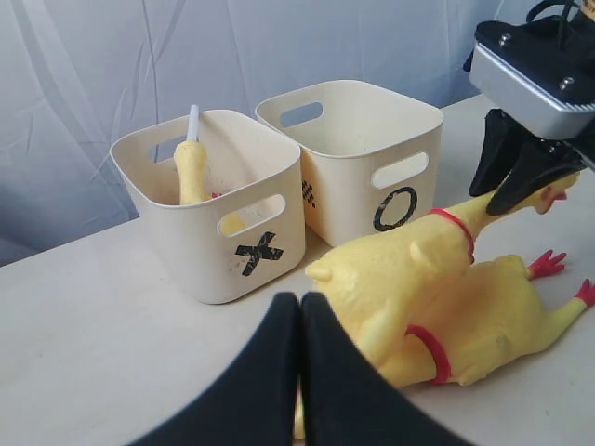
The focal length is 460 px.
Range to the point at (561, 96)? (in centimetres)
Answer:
24.8 cm
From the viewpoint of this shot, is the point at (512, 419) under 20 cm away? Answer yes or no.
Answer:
No
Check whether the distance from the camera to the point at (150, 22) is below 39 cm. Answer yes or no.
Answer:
No
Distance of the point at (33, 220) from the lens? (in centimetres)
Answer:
81.1 cm
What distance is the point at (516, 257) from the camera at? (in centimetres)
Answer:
43.1 cm
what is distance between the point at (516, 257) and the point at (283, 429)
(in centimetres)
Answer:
42.5 cm
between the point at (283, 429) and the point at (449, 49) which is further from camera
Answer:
The point at (449, 49)
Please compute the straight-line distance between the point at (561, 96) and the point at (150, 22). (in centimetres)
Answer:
65.2 cm
